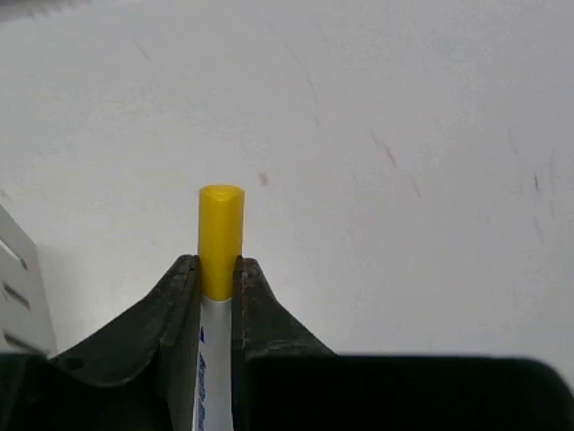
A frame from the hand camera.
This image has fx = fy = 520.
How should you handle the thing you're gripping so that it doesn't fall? Keep a firm, steady grip
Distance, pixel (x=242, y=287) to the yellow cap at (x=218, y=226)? 26 mm
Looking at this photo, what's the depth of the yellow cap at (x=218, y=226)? 136 mm
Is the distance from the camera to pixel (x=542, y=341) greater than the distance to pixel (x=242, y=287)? yes
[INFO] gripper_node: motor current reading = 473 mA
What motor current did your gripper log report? 473 mA
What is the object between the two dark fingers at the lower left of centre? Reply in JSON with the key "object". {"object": "marker pen"}
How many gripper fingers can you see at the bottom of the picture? Two fingers
